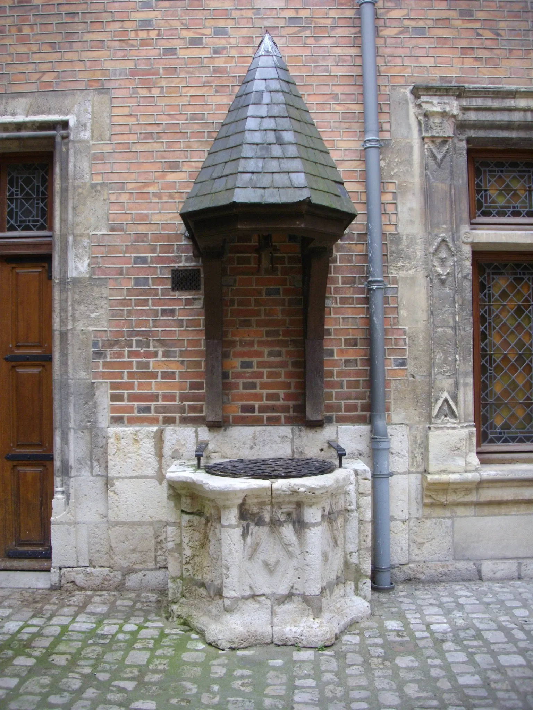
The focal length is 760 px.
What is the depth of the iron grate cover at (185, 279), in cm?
541.2
